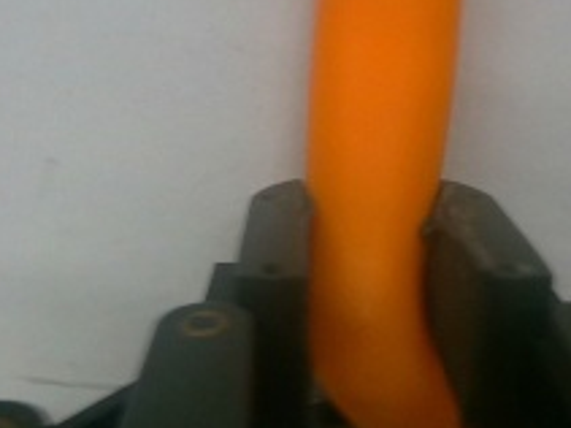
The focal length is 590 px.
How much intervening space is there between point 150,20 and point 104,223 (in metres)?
0.04

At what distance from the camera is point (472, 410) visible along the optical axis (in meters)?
0.07

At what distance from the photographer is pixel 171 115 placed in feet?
0.39

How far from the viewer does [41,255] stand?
115 millimetres

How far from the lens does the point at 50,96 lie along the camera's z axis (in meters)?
0.12

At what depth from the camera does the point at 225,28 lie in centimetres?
12.0

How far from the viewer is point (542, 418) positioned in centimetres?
6.9

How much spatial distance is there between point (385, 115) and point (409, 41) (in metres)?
0.01

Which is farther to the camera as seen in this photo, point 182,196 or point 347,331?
point 182,196

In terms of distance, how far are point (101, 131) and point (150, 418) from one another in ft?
0.25

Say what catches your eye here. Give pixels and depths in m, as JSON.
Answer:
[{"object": "orange brush handle", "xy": [380, 185], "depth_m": 0.085}]

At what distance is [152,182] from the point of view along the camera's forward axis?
115 millimetres

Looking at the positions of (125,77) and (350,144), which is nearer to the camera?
(350,144)

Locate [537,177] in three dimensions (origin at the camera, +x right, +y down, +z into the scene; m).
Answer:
(0.047, -0.007, 0.108)

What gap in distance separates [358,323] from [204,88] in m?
0.06

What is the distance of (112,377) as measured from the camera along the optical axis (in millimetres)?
109

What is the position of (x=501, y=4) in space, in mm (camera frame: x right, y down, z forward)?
(43, -41, 115)

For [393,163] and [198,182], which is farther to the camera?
[198,182]
